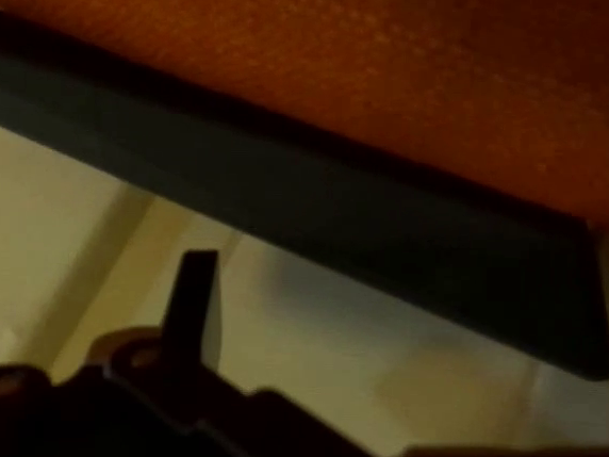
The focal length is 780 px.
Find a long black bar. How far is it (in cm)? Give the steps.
Location: (240, 164)
Opposite edges: (216, 219), (263, 109)
Span in the image = √((263 − 216)² + (219 − 109)²) = 120 px
True span ≈ 2.5 cm
Depth = focal length × true span ÷ span in the image = 780 × 2.5 ÷ 120 = 16.2 cm
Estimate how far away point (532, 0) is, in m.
0.117
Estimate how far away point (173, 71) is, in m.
0.164
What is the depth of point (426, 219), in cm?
14.9
